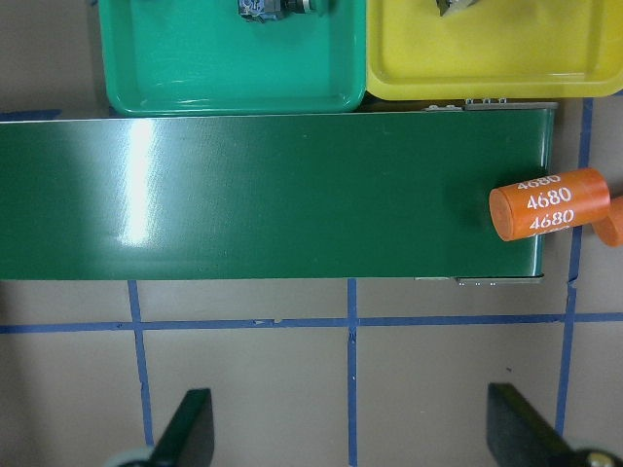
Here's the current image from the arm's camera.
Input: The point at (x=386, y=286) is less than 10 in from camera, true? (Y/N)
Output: N
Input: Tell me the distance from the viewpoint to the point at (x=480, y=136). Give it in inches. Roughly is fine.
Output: It's 16 in away.
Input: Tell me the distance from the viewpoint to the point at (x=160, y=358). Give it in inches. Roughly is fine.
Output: It's roughly 21 in from the lens.
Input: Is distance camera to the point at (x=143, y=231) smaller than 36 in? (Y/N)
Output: Y
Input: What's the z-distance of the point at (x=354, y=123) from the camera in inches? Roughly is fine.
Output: Estimated at 16 in.
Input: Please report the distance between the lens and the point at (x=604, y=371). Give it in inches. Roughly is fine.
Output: About 20 in from the camera.
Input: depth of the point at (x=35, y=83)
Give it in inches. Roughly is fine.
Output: The camera is 19 in from the point at (x=35, y=83).
